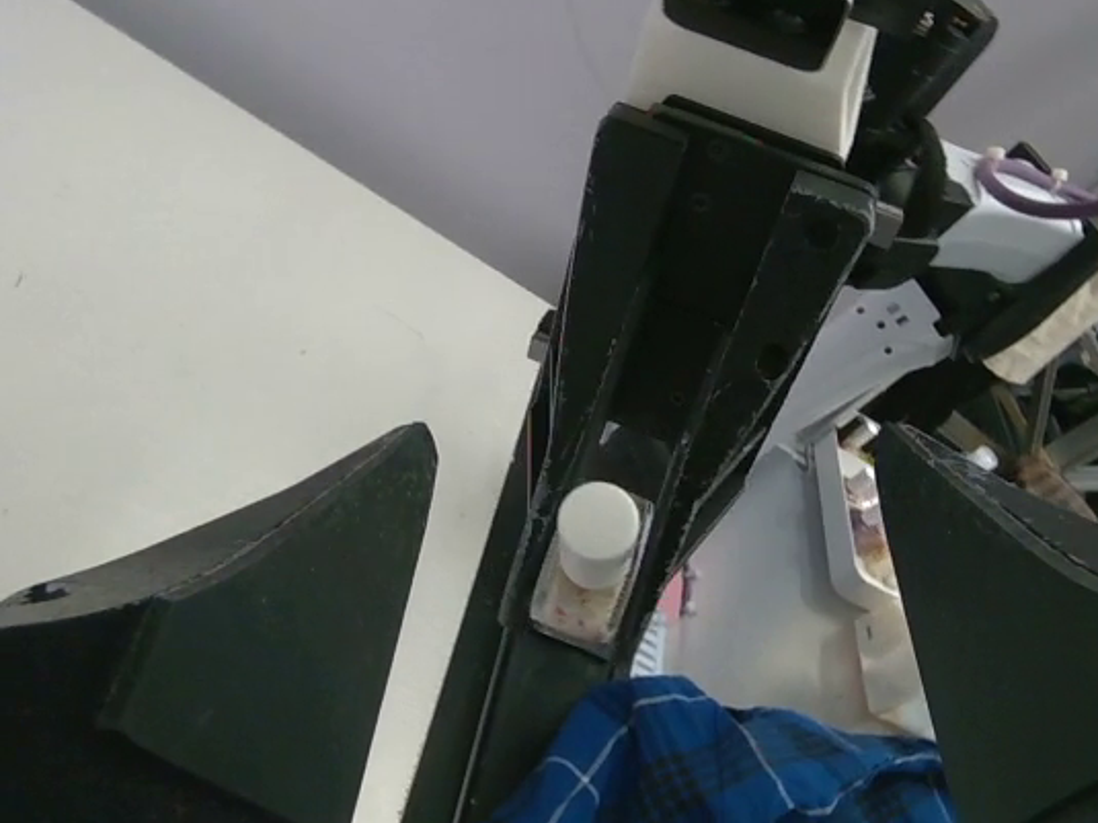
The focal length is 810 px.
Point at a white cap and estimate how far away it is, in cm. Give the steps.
Position in the image: (600, 522)
Edges: (559, 534), (639, 534)
Size in pixels = 639 - 559 = 80 px
Physical size ~ 1.6 cm
Distance = focal length * physical size / size in pixels = 810 * 1.6 / 80 = 16.2 cm
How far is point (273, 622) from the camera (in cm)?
9.0
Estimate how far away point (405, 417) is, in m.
0.62
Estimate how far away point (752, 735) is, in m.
0.50
